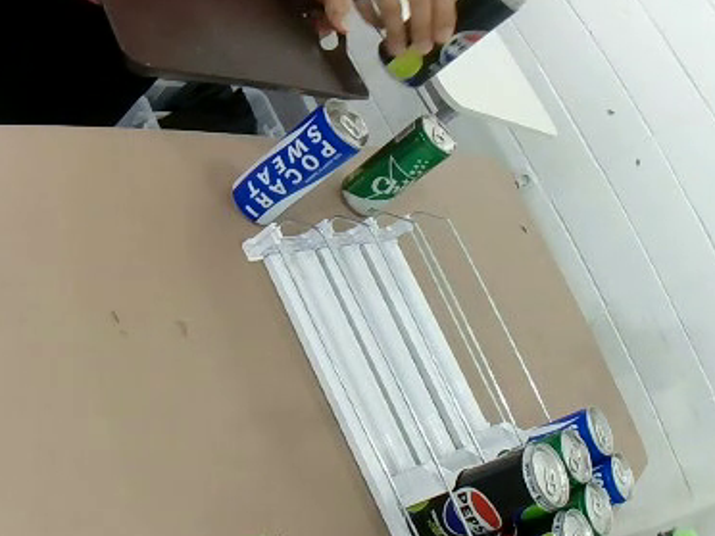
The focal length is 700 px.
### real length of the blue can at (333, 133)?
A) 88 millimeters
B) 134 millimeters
B

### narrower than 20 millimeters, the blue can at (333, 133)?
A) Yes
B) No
B

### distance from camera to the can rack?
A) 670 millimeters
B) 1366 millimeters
A

